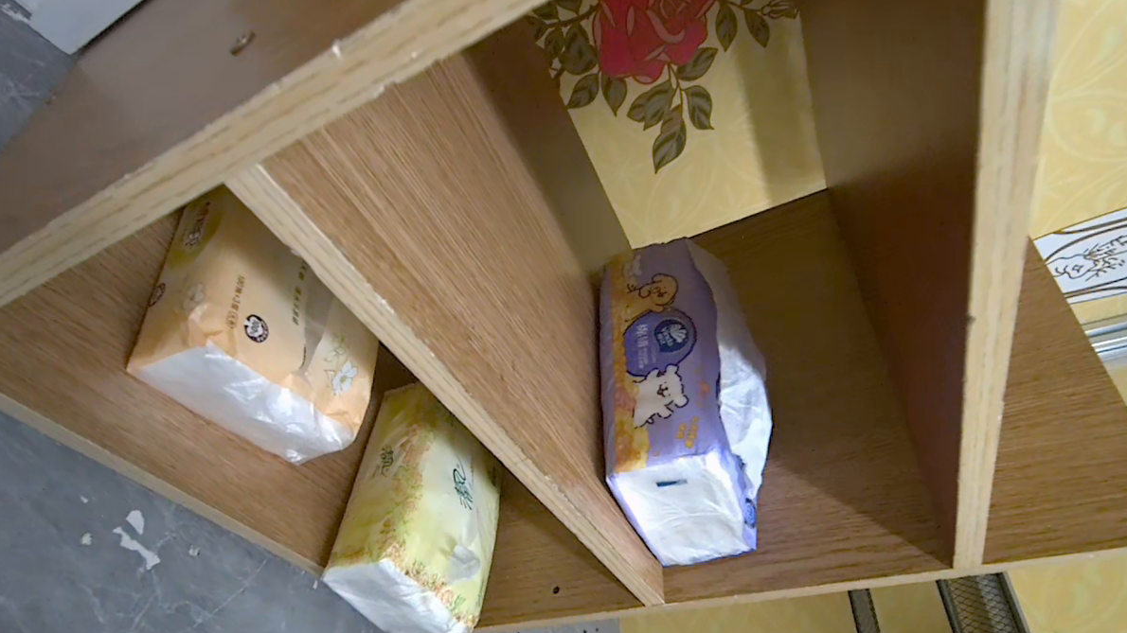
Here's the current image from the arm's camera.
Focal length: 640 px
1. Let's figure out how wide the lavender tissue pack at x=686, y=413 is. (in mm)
That'd be about 75 mm.
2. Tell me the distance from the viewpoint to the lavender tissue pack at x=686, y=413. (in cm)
Depth: 28.7 cm.
